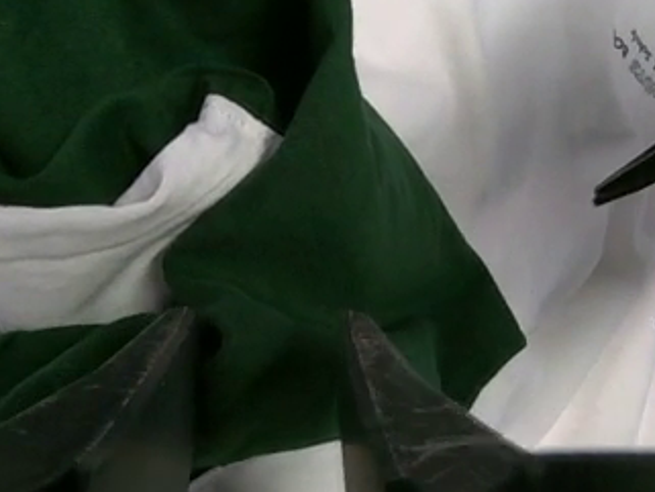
### How far would I have to move to get from the point at (247, 133) to the point at (207, 221) in a straight line in mm? Digits only.
21

### How far would I have to move to get from the point at (309, 17) to the point at (119, 27) in a straight line in mm? Digits only.
45

### How far would I have to move to get from the point at (264, 39) to the point at (41, 456) in a straight line in mm? Digits only.
138

### Between the point at (564, 82) and the point at (309, 17), which is further from where the shot was taken?
point at (564, 82)

### Find which of the point at (207, 221) and the point at (264, 39) lies farther from the camera.
point at (264, 39)

